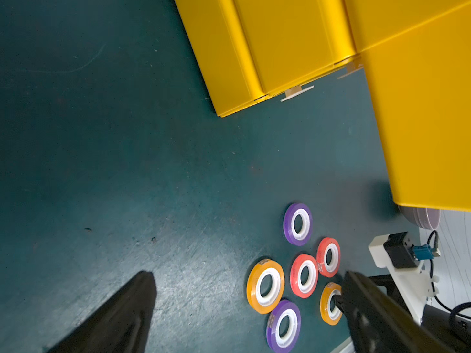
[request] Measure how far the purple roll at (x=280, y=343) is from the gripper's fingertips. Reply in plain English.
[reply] 22.7 centimetres in a straight line.
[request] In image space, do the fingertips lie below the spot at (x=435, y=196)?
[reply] Yes.
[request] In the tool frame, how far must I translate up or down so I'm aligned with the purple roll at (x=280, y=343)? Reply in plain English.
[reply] It's 21.1 centimetres down.
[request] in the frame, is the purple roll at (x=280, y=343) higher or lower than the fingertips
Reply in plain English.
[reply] The purple roll at (x=280, y=343) is lower in the frame.
